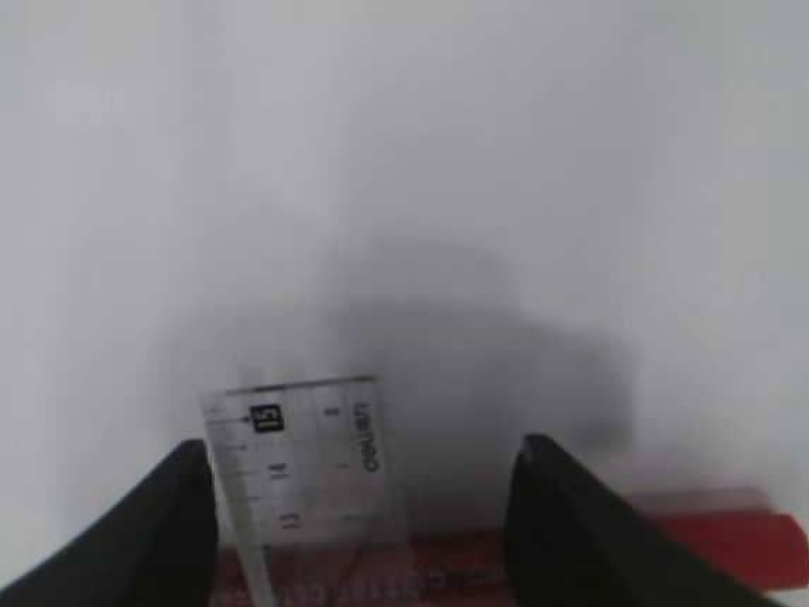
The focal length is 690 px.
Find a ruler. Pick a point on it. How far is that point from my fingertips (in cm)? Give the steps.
Where the fingertips would meet: pixel (357, 457), depth ≈ 12.1 cm
Ruler: pixel (307, 473), depth ≈ 11.4 cm
Ahead = object depth - fingertip depth = 11.4 - 12.1 = -0.7 cm
Right of the fingertips ≈ -0.8 cm
Down from the fingertips ≈ 0.1 cm
Total distance = √(ahead² + right² + down²) = √((-0.7)² + (-0.8)² + 0.1²) = 1.1 cm
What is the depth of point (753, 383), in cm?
12.1
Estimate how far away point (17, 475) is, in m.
0.141
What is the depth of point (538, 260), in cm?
11.9
